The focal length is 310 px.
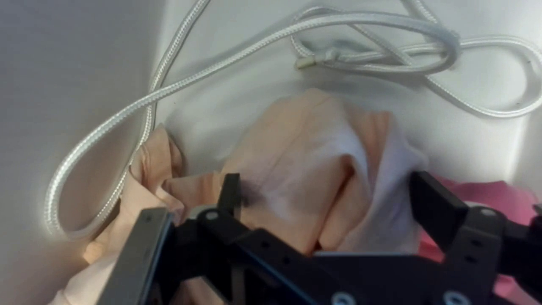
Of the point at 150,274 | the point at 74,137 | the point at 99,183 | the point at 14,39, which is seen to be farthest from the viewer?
the point at 99,183

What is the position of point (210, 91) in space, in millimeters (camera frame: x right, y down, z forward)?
(-45, -45, 231)

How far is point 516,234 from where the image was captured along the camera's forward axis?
106mm

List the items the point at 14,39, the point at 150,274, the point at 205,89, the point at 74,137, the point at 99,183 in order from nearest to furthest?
the point at 150,274 → the point at 14,39 → the point at 74,137 → the point at 99,183 → the point at 205,89

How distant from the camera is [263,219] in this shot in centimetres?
15.7

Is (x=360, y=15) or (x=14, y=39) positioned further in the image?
(x=360, y=15)

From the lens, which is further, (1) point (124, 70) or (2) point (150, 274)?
(1) point (124, 70)

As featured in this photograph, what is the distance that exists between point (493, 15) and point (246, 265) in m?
0.241

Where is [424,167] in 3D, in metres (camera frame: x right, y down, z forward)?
(0.078, 0.008, 0.159)

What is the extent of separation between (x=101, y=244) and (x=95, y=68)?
107mm

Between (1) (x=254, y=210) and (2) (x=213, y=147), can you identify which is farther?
(2) (x=213, y=147)

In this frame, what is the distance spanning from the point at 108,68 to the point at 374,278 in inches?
7.17

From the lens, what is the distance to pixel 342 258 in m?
0.090

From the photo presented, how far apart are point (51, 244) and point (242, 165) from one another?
0.377ft

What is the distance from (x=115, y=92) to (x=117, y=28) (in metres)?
0.039

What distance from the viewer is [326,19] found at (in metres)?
0.205

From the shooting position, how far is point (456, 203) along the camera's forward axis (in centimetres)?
12.1

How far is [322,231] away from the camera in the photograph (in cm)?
15.4

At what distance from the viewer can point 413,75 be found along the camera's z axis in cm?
22.2

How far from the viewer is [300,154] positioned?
157 millimetres

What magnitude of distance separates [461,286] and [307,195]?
0.085 metres

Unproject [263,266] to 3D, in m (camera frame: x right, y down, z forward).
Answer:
(-0.002, 0.030, 0.082)

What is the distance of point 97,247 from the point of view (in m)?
0.196
